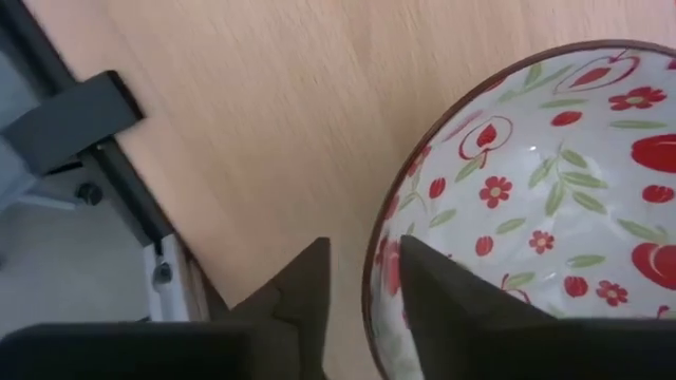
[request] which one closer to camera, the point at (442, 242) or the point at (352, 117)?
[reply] The point at (442, 242).
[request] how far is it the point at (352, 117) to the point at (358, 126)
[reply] Approximately 0.5 cm.
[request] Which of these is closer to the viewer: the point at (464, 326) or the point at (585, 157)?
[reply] The point at (464, 326).
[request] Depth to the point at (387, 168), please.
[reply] Approximately 18.2 cm.
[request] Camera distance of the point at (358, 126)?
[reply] Approximately 17.4 cm.
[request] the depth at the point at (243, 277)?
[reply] Approximately 18.7 cm.
